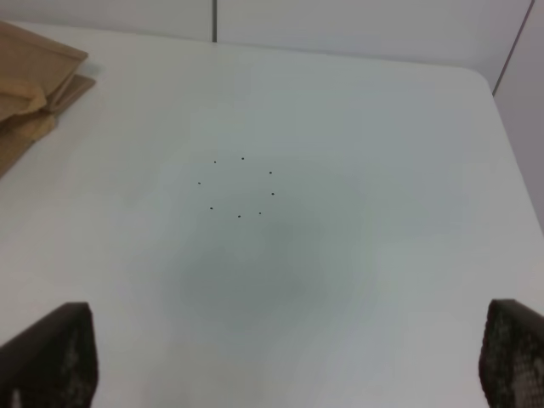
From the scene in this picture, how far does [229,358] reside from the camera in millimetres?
405

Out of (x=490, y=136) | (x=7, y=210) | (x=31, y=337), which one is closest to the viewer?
(x=31, y=337)

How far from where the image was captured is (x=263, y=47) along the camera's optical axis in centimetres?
72.5

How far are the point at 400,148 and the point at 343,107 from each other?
3.62 inches

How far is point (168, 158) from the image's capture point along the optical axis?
0.551 meters

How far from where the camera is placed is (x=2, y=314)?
418 mm

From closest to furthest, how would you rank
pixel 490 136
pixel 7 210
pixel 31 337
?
pixel 31 337, pixel 7 210, pixel 490 136

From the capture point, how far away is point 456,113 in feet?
2.106

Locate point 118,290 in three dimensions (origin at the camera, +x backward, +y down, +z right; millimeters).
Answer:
(-440, 72, -131)

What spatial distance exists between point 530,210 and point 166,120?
404 millimetres

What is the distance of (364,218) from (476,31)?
358 millimetres

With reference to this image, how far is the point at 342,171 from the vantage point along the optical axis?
0.556 meters

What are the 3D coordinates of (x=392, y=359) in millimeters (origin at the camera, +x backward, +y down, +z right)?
(-414, 123, 94)

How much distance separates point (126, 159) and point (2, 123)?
0.145 metres

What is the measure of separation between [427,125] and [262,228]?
10.24 inches

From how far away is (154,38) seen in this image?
70.8 centimetres

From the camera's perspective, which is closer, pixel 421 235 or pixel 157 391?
pixel 157 391

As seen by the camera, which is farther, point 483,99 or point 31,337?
point 483,99

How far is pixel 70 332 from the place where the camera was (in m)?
0.103

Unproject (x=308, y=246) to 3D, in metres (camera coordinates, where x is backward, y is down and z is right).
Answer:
(-0.485, 0.039, 0.032)

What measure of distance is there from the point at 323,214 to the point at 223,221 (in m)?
0.098

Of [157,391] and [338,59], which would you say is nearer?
[157,391]

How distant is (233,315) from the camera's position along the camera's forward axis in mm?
430
